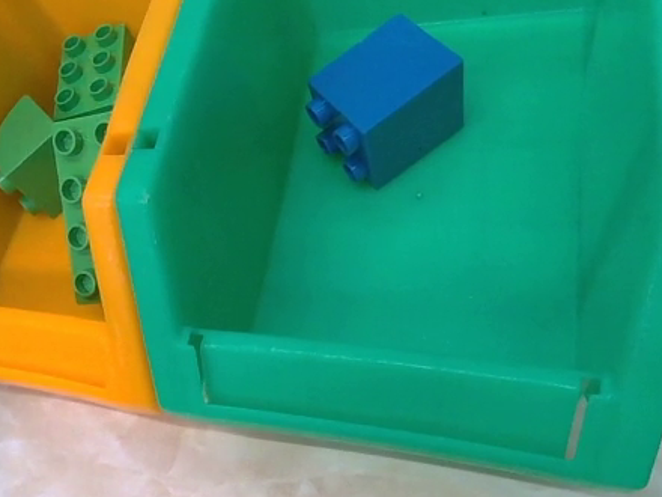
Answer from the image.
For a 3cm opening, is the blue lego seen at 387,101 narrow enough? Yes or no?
no
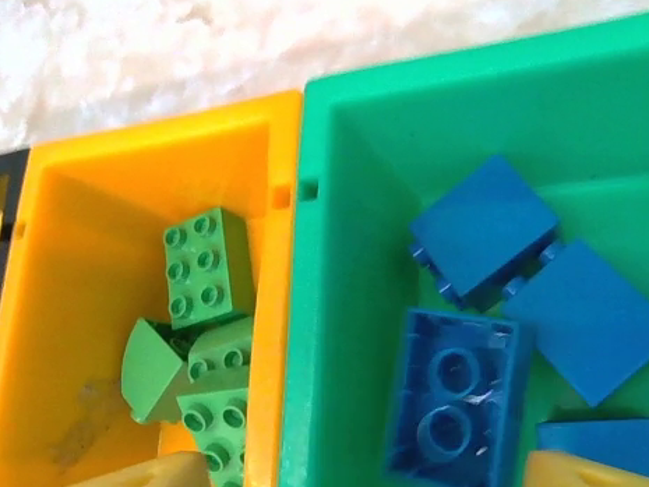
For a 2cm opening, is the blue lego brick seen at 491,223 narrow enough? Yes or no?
no
